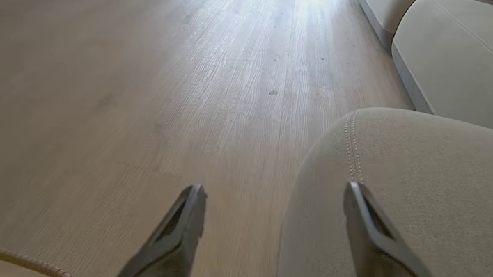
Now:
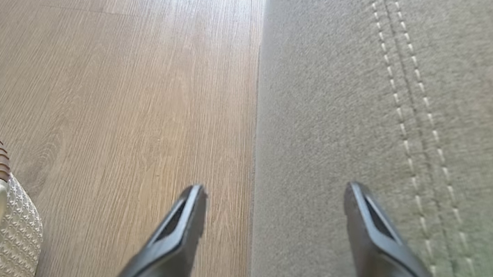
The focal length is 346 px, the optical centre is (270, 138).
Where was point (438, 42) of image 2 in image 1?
out of view
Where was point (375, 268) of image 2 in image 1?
on the gripper
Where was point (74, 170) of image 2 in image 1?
out of view
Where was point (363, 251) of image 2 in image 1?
on the gripper
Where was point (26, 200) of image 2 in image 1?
out of view
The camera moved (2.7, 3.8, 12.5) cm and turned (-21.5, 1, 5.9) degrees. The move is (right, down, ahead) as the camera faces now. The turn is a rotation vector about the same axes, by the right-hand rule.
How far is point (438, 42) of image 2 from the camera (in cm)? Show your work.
Match in image 1: out of view, so can't triangulate
Estimated depth ≈ 12.6 cm
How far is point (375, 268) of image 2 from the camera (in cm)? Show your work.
Match in image 1: it moves with the camera, so can't triangulate
Estimated depth ≈ 7.7 cm
